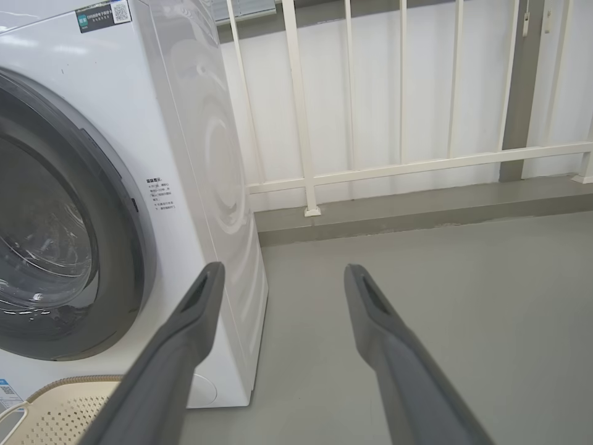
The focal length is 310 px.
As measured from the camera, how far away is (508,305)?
30.47 inches

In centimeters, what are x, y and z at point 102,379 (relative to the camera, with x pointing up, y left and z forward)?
(-29.5, 36.5, 54.0)

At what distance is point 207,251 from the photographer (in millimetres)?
467

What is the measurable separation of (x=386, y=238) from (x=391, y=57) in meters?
0.67

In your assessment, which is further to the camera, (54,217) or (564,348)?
(564,348)

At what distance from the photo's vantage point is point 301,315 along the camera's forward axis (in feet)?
2.77

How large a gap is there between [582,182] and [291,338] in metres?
1.30

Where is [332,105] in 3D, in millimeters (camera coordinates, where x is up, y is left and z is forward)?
(456, -138, 1194)

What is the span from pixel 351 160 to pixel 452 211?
0.43m

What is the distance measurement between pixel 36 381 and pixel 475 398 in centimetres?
84.9

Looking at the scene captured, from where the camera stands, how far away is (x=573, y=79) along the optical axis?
3.633 ft

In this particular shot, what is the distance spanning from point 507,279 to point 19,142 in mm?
1104

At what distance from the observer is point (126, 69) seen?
0.34 meters

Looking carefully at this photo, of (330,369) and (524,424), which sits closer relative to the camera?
(524,424)

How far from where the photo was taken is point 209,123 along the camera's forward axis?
1.741ft

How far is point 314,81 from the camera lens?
1.16 m

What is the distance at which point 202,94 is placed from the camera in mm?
505

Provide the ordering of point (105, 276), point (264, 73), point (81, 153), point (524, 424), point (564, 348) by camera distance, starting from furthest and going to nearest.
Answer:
point (264, 73) > point (564, 348) > point (524, 424) > point (105, 276) > point (81, 153)

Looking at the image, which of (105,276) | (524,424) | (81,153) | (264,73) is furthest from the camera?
(264,73)

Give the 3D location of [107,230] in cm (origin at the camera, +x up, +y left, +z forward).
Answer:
(-1.1, 25.3, 38.8)

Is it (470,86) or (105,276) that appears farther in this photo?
(470,86)

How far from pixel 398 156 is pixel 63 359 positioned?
123.3cm

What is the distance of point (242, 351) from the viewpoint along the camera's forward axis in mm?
580
